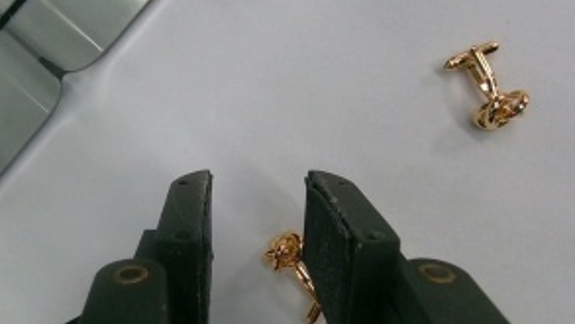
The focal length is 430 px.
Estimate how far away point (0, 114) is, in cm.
13.3
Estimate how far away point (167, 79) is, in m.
0.134
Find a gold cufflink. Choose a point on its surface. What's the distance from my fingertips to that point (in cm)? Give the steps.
Where the fingertips would meet: at (268, 218), depth ≈ 11.2 cm
Gold cufflink: at (505, 105), depth ≈ 12.1 cm
Ahead = object depth − fingertip depth = 12.1 − 11.2 = 0.9 cm
Right of the fingertips ≈ 6.9 cm
Down from the fingertips ≈ -3.2 cm
Distance = √(ahead² + right² + down²) = √(0.9² + 6.9² + (-3.2)²) = 7.7 cm
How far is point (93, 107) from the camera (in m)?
0.135
